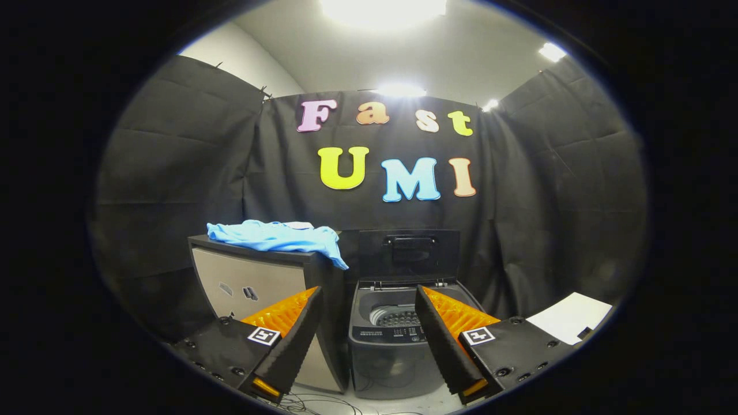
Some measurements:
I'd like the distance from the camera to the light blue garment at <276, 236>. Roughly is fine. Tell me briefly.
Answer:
Looks like 36 cm.
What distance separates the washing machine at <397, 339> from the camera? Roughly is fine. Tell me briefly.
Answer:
It's about 36 cm away.
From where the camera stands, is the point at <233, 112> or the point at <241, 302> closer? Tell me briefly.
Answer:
The point at <241, 302> is the nearer one.
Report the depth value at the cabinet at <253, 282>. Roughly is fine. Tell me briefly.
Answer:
33 cm or so.
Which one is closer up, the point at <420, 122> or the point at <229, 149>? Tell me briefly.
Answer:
Closer: the point at <229, 149>
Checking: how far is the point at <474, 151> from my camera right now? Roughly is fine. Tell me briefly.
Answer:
111 cm from the camera.
